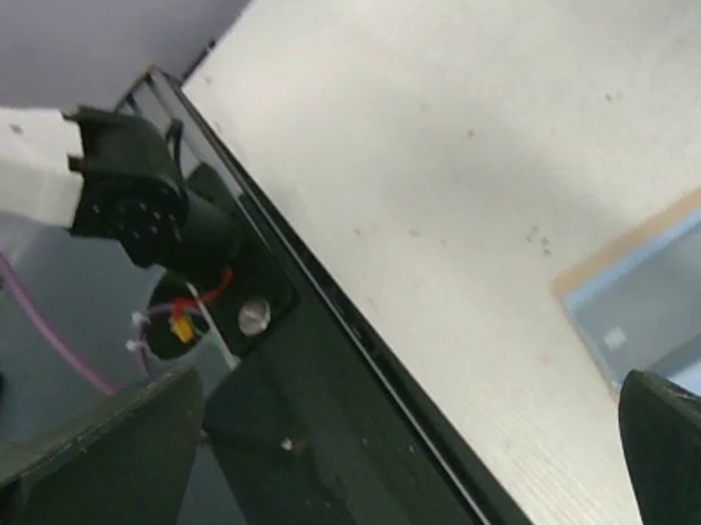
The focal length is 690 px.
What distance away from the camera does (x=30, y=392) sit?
690 millimetres

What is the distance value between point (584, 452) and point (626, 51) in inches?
10.00

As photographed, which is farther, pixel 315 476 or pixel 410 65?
pixel 410 65

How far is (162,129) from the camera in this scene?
726 mm

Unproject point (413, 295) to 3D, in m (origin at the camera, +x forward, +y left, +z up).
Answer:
(0.461, -0.043, -0.022)

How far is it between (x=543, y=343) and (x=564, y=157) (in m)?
0.122

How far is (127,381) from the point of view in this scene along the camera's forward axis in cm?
61.0

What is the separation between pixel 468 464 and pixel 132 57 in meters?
0.590

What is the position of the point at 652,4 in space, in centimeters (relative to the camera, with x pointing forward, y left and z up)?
(43.2, -19.4, 16.6)

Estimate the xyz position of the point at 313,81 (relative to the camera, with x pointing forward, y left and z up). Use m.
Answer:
(0.609, 0.031, 0.155)

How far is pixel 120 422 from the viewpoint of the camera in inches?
4.37

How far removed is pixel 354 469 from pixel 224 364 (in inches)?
6.16

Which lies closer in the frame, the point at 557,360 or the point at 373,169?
the point at 557,360

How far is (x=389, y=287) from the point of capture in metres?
0.476

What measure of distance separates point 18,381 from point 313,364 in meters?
0.374

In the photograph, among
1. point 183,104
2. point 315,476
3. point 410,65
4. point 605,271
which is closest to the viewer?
point 605,271

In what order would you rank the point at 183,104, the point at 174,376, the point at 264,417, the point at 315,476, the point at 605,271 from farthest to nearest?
1. the point at 183,104
2. the point at 264,417
3. the point at 315,476
4. the point at 605,271
5. the point at 174,376

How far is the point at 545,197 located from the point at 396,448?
0.183m

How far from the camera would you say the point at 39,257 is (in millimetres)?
778

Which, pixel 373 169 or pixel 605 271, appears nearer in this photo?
pixel 605 271

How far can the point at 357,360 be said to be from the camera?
0.470m

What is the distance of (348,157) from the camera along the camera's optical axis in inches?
21.60

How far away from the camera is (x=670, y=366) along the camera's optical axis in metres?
0.338
